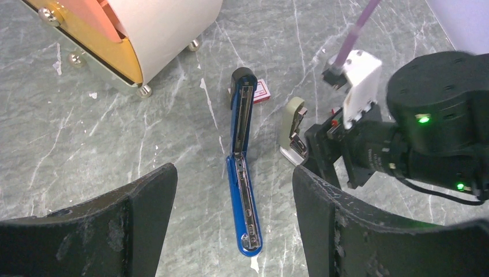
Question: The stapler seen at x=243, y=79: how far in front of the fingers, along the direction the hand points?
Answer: 15 cm or so.

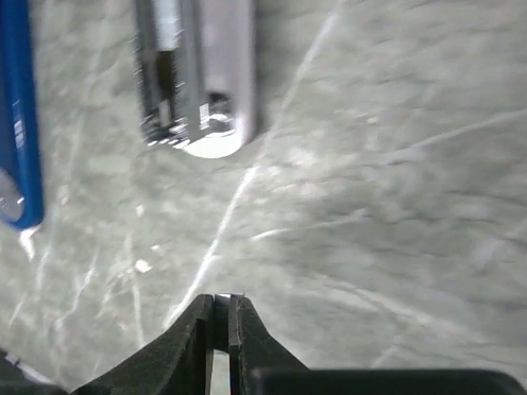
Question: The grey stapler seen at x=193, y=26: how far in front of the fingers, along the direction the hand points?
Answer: 4 cm or so.

